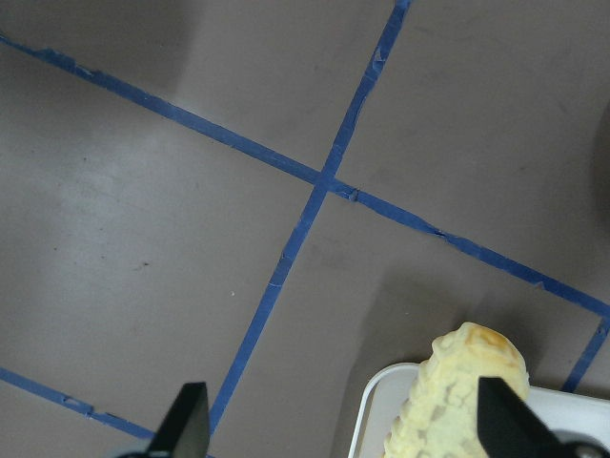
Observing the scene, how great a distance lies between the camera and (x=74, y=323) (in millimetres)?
333

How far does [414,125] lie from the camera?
12.06 inches

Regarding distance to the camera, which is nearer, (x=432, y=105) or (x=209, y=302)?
(x=432, y=105)

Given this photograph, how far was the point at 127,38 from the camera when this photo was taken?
29.9cm

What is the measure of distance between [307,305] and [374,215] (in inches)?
3.27

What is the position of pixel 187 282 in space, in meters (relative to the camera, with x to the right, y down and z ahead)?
(-0.088, 0.040, 0.327)

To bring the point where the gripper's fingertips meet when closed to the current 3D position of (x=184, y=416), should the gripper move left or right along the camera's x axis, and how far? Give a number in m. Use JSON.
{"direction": "left", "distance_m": 0.045}

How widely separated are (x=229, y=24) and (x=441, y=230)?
0.670 feet

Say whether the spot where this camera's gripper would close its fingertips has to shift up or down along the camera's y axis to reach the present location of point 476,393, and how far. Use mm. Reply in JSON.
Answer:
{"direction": "down", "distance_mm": 46}

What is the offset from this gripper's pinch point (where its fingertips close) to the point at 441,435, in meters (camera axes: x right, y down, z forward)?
(0.076, 0.077, 0.128)

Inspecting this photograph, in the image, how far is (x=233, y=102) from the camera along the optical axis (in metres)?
0.305

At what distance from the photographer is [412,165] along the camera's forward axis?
1.021ft

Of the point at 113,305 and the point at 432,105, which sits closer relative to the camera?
the point at 432,105

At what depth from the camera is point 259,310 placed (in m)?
0.330

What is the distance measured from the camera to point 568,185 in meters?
0.312

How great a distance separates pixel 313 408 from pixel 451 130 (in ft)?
0.757

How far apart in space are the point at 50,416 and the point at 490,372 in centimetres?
32.8

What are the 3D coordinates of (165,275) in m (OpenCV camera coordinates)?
(-0.104, 0.034, 0.326)

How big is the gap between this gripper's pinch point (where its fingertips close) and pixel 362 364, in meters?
0.184

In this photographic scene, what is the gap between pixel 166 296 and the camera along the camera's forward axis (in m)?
0.329

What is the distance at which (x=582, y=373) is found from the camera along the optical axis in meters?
0.335

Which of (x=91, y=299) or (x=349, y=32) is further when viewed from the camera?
(x=91, y=299)

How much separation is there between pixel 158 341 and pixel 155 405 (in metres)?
0.053

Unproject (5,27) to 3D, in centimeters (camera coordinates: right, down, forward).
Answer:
(-20.5, -13.7, 29.8)

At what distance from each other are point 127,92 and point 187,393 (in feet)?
0.784
